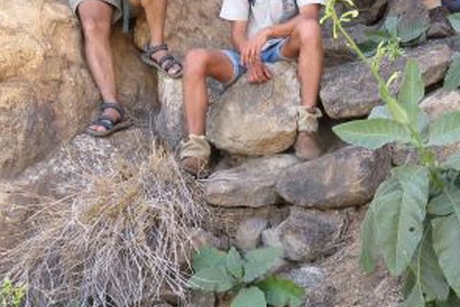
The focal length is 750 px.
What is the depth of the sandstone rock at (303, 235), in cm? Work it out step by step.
Edges: (262, 234), (342, 234)
Physical size ≈ 33.6 cm
Size in pixels = 342 − 262 = 80 px
Depth = focal length × physical size ÷ size in pixels = 750 × 33.6 ÷ 80 = 315.0 cm
